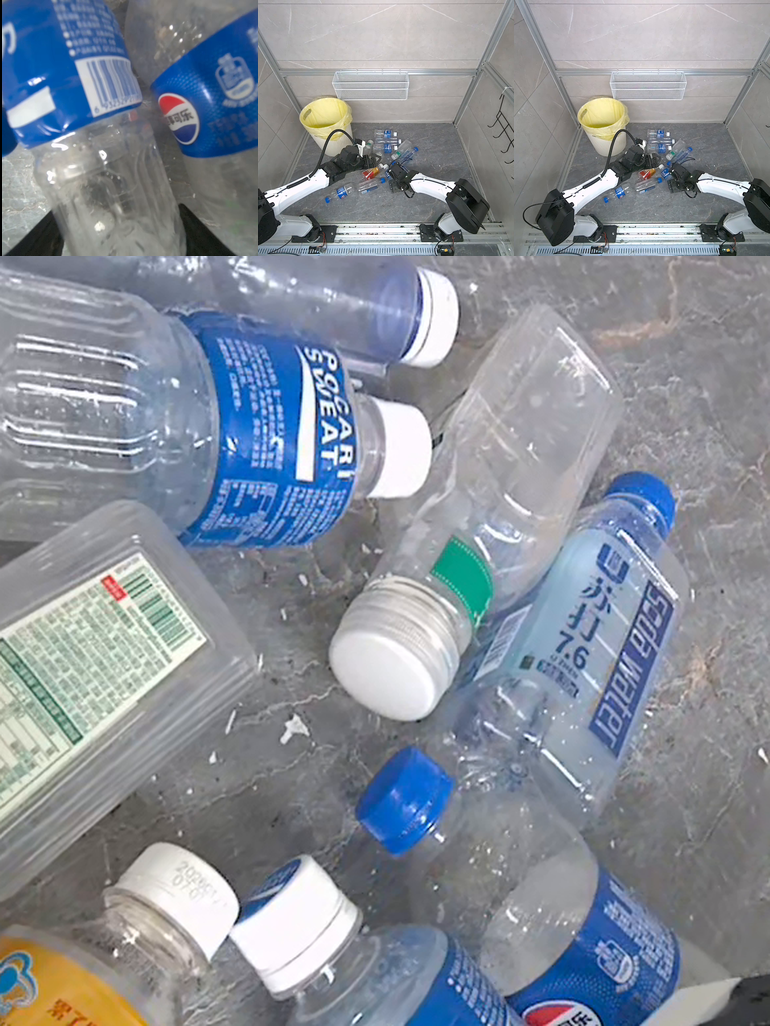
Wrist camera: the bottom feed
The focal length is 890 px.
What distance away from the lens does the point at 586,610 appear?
12.51 inches

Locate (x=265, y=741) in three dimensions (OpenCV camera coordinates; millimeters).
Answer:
(-38, 32, 296)

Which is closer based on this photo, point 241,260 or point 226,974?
point 226,974

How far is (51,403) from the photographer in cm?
22.8

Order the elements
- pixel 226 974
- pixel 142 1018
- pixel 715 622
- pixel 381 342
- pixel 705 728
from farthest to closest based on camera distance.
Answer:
pixel 715 622 → pixel 705 728 → pixel 381 342 → pixel 226 974 → pixel 142 1018

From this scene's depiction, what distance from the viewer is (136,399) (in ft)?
0.785

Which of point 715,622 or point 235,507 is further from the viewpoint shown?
point 715,622

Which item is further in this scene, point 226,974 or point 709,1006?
point 226,974

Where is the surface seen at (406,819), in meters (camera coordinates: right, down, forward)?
(0.008, 0.054, 0.278)

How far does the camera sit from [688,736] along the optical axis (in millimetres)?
414

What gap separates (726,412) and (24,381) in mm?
417

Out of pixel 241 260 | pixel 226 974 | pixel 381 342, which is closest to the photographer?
pixel 226 974

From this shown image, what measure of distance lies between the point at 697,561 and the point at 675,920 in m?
0.180

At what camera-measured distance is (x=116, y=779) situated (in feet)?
0.682

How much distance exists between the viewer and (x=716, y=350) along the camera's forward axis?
1.756 feet

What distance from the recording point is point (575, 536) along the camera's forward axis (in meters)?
0.340

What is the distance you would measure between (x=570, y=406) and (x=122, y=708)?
214 millimetres

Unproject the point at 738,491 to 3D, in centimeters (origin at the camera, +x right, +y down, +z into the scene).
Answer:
(20.4, -7.8, 50.2)

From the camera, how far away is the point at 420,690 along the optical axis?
28.7 centimetres

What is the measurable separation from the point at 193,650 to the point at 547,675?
0.418 feet

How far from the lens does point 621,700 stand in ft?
1.018

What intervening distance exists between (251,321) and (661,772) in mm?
252

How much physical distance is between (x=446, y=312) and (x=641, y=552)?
0.112m
